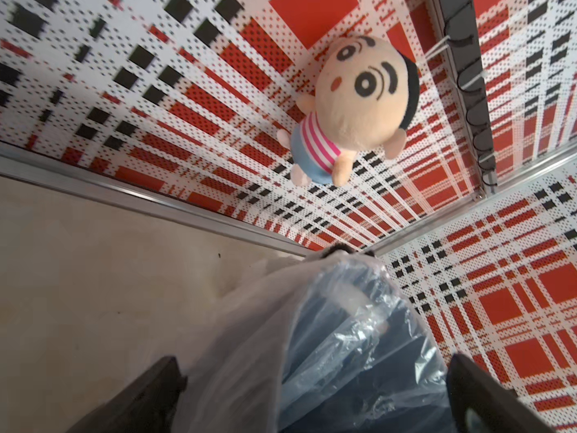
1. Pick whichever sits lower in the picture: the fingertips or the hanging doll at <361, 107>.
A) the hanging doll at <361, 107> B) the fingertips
B
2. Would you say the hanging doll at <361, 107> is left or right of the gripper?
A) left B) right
B
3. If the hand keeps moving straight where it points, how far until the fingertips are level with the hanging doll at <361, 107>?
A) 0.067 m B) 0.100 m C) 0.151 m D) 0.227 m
D
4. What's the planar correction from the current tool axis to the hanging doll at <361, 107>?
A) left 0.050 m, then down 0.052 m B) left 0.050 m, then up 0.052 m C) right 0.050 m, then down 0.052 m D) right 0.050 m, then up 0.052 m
D
